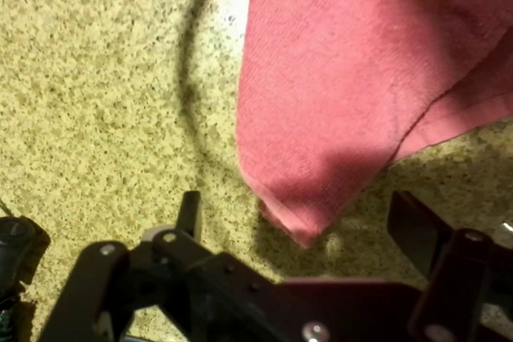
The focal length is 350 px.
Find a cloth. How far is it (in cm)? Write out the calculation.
Location: (320, 104)
Endpoints: (237, 123), (485, 123)
Size in the image = 485 - 237 = 248 px
Actual size: about 14.5 cm
Distance from the camera = focal length * actual size / size in the image = 350 * 14.5 / 248 = 20.5 cm
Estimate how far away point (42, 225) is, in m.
0.305
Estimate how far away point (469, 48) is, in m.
0.191
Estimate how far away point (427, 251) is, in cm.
13.1
